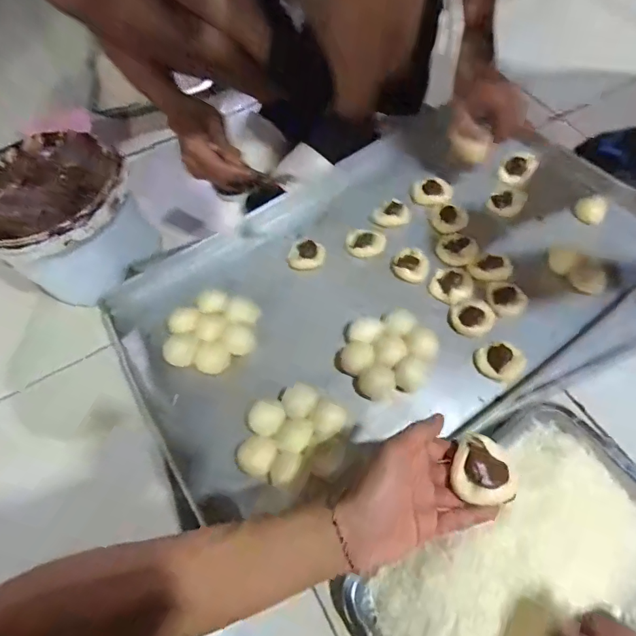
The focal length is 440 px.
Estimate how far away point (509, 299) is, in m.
0.575
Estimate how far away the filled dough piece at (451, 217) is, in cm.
66.3
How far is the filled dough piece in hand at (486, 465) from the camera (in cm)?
36.4
